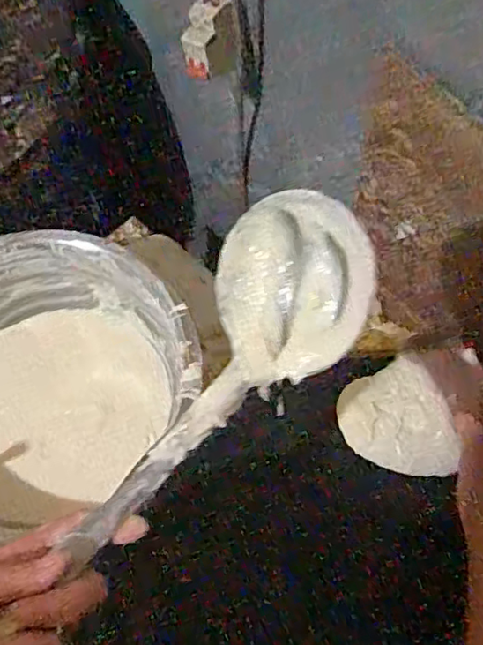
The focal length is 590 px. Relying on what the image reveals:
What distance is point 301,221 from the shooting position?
0.377 meters

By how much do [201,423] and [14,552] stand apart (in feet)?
0.427

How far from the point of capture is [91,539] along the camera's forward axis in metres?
0.332

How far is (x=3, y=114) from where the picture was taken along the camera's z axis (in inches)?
31.95

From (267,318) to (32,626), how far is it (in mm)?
231

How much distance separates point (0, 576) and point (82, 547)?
1.77 inches

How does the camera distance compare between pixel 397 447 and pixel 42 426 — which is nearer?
pixel 397 447

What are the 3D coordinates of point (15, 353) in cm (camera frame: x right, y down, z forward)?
(-33.4, 4.8, 88.3)

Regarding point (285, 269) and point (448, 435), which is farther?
point (448, 435)

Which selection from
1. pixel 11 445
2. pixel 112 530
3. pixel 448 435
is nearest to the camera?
pixel 112 530

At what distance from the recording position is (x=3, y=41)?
0.873m

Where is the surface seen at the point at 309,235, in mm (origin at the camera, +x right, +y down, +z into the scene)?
(43, -53, 382)

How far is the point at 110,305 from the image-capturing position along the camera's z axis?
0.889m

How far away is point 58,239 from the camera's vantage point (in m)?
0.823

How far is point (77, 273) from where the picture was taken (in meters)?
0.857

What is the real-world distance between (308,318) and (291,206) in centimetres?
6.9

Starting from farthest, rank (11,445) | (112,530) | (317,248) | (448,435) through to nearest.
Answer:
(11,445), (448,435), (317,248), (112,530)

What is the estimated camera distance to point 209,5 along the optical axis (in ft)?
2.354

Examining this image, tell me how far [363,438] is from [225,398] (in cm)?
19.3

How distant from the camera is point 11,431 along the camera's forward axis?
2.715ft

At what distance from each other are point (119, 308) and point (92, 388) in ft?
0.406

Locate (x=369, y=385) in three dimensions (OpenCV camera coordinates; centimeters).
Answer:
(11.7, 5.8, 53.4)
